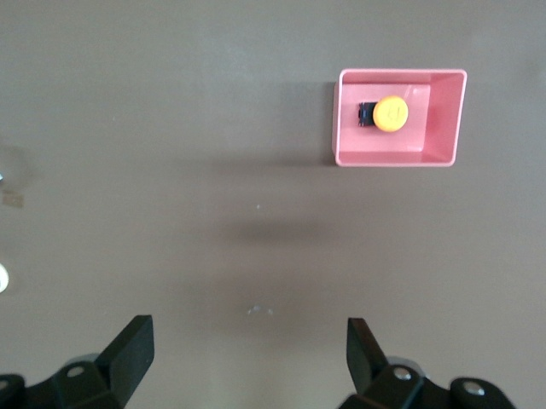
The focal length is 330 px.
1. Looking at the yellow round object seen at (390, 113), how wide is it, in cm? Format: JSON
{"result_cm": 4.0}
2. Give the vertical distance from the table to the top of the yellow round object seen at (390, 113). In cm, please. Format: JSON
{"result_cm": 8.3}
